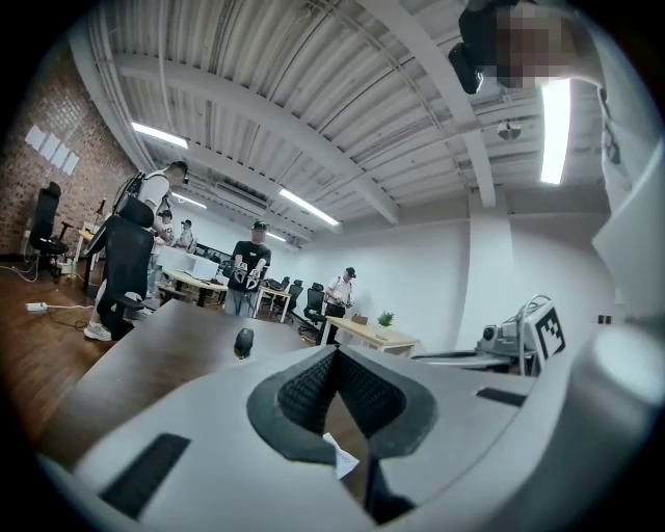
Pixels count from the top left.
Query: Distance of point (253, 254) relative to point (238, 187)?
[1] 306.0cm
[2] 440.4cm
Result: 1
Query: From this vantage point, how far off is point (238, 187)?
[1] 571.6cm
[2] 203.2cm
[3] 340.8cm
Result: 3
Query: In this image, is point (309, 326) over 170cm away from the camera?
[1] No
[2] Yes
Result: 2
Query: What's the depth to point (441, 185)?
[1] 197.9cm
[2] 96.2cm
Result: 1
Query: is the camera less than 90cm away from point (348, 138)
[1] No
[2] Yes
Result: 1
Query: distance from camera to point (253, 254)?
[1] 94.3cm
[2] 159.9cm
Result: 2
